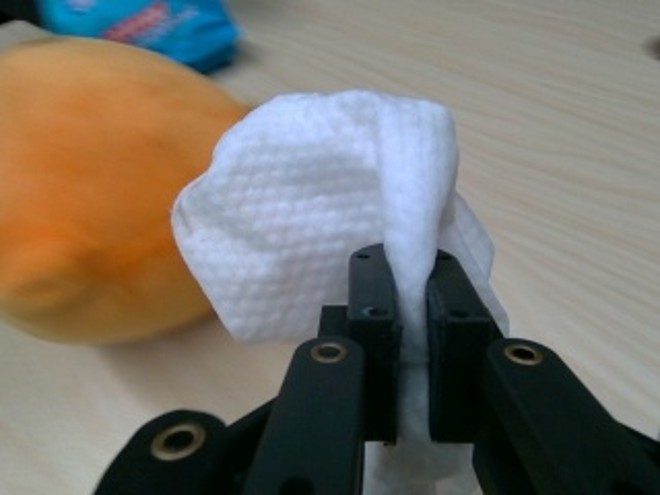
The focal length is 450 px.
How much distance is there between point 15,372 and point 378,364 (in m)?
0.203

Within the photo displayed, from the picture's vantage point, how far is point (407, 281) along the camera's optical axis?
0.091 meters

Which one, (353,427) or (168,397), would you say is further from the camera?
(168,397)

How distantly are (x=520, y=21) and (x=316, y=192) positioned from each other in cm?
33.8

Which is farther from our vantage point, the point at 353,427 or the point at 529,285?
the point at 529,285

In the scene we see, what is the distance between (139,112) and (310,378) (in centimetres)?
12.5

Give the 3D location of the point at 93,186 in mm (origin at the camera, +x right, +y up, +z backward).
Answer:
(-73, 19, -142)

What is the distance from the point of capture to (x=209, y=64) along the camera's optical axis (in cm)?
36.1

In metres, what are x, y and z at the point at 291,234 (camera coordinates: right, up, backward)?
(-0.009, 0.003, -0.111)

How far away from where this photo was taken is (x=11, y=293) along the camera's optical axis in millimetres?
134

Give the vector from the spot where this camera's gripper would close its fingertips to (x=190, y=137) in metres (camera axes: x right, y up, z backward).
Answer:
(-0.063, 0.045, -0.046)

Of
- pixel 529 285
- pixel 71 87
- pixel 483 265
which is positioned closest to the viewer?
pixel 483 265

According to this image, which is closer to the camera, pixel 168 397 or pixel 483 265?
pixel 483 265

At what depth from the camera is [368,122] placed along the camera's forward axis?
106 millimetres

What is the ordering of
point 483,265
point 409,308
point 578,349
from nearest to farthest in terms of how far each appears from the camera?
point 409,308 < point 483,265 < point 578,349

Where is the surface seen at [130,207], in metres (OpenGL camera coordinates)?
(-0.063, 0.013, -0.146)

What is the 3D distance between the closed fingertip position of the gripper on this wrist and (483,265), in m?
0.030

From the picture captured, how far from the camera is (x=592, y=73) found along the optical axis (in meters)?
0.295

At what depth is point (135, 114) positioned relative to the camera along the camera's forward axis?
151 mm

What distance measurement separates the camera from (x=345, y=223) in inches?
4.37

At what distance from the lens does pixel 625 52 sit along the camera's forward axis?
0.307 metres

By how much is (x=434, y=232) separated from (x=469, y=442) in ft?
0.136

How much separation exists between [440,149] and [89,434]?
0.576 ft

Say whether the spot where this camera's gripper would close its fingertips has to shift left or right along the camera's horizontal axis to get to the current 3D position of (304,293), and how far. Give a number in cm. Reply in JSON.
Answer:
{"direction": "left", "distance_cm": 2.2}

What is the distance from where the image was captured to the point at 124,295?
0.154 m

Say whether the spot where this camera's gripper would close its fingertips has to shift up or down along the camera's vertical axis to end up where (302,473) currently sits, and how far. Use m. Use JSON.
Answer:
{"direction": "down", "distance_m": 0.017}

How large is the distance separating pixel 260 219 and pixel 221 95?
3.63 inches
